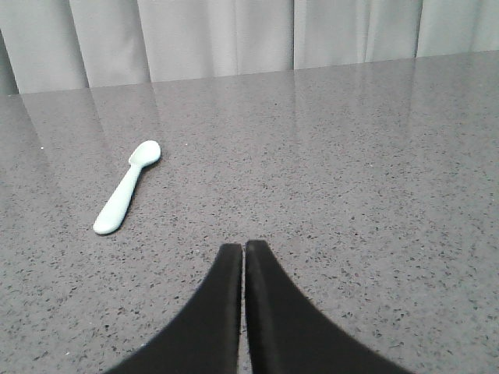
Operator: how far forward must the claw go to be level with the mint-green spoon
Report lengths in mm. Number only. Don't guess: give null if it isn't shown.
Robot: 229
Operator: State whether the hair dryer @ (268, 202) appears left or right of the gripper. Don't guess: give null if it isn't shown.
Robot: null
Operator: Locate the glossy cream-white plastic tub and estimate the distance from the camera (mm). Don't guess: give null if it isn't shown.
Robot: null
